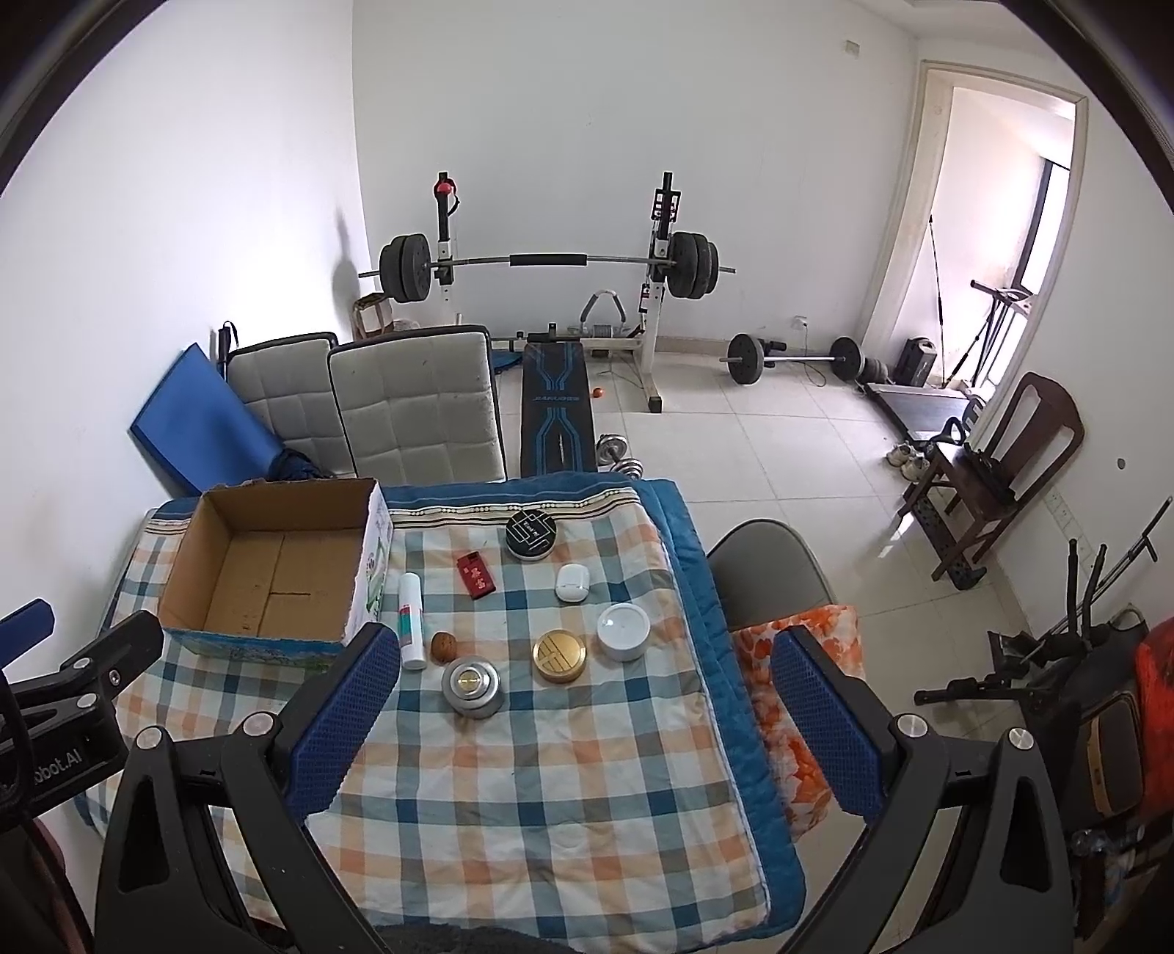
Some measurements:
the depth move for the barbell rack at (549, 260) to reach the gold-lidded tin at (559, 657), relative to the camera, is closer
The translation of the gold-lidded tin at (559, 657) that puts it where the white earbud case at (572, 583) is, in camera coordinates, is 0.01 meters right, 0.08 meters up and 0.08 meters forward.
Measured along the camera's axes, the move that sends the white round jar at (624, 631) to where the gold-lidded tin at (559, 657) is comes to 0.08 meters left, 0.03 meters down and 0.02 meters back.
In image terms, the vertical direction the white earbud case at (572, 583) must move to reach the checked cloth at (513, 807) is down.
